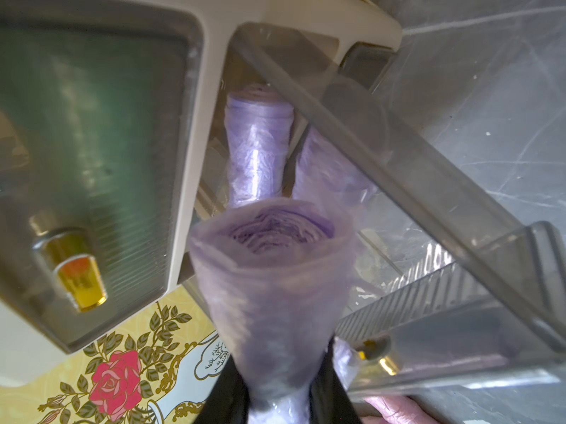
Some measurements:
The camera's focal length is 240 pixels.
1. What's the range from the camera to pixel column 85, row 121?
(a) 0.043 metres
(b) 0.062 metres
b
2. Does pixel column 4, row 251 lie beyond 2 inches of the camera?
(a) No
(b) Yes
b
